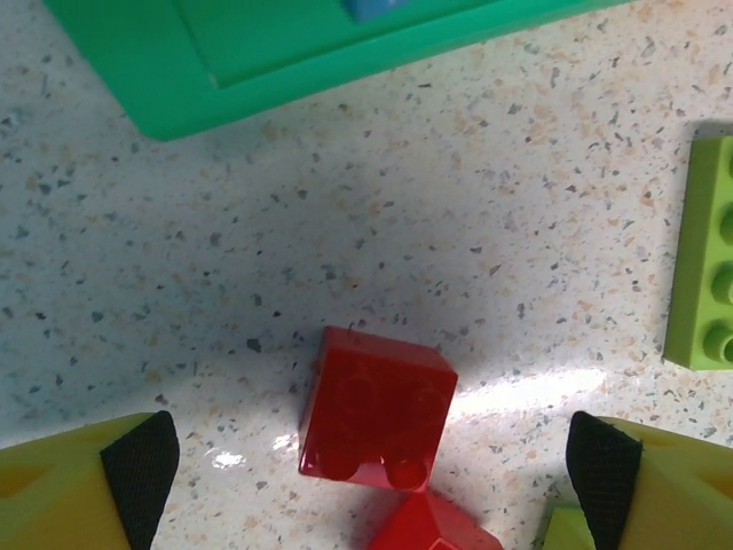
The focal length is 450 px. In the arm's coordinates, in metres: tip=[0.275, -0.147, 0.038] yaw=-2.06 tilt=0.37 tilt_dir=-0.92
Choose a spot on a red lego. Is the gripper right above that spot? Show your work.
Red lego: pixel (375, 415)
Spot straight below the gripper: (367, 421)
Offset right in the picture: about 0.002 m
Offset up in the picture: about 0.001 m
Picture right, in the arm's axes = (cos(yaw), sin(yaw)) = (cos(-2.06), sin(-2.06)) = (-0.470, -0.883)
Picture up, in the arm's axes = (-sin(yaw), cos(yaw)) = (0.883, -0.470)
Move = offset right * picture right + offset up * picture up = 0.002 * (-0.470, -0.883) + 0.001 * (0.883, -0.470) = (0.000, -0.002) m
New position = tip + move = (0.275, -0.147) + (0.000, -0.002) = (0.275, -0.149) m
Distance to move = sqrt(0.000^2 + (-0.002)^2) = 0.002 m
Lined up (within 0.02 m)? 0.002 < 0.02, so yes
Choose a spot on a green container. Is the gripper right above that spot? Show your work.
Green container: pixel (191, 65)
Spot straight below the gripper: (367, 421)
Offset right in the picture: about -0.030 m
Offset up in the picture: about 0.069 m
Picture right, in the arm's axes = (cos(yaw), sin(yaw)) = (cos(-2.06), sin(-2.06)) = (-0.470, -0.883)
Picture up, in the arm's axes = (-sin(yaw), cos(yaw)) = (0.883, -0.470)
Move = offset right * picture right + offset up * picture up = -0.030 * (-0.470, -0.883) + 0.069 * (0.883, -0.470) = (0.075, -0.006) m
New position = tip + move = (0.275, -0.147) + (0.075, -0.006) = (0.350, -0.153) m
Distance to move = sqrt(0.075^2 + (-0.006)^2) = 0.075 m
Lined up (within 0.02 m)? 0.075 >= 0.02, so no
